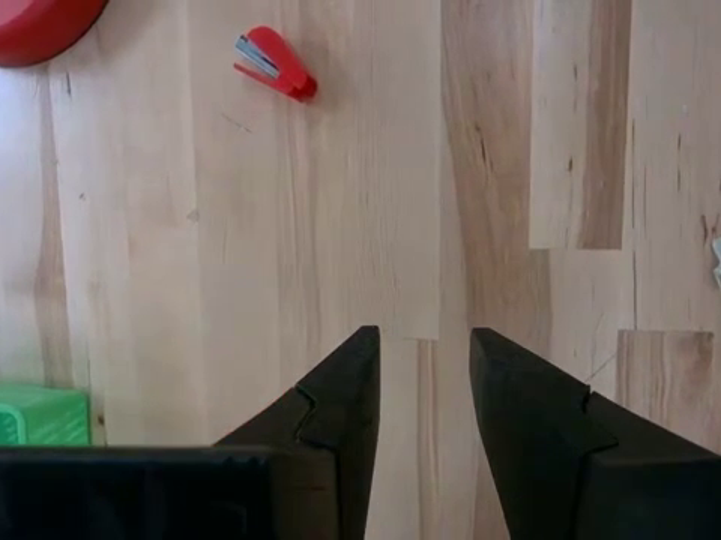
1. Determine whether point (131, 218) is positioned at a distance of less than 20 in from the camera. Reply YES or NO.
YES
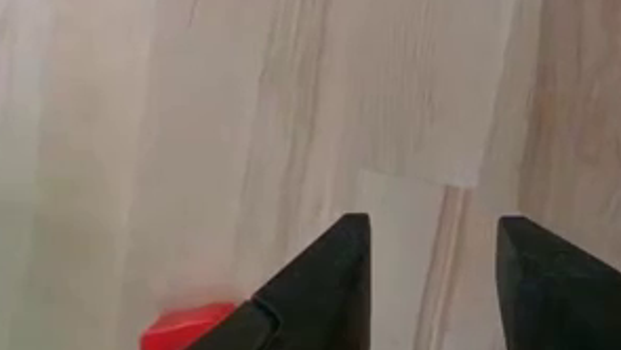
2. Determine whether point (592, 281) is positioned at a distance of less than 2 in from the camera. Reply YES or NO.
NO
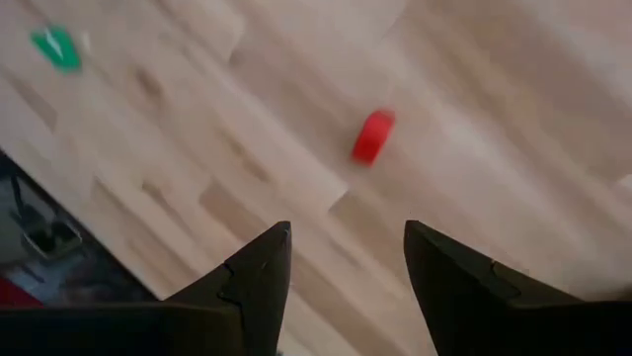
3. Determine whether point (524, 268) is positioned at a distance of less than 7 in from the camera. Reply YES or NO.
NO
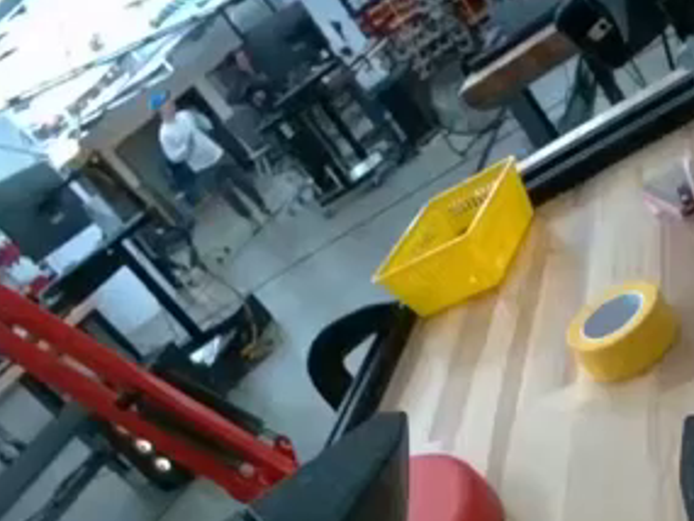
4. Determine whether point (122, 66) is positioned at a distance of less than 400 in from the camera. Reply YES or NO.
YES
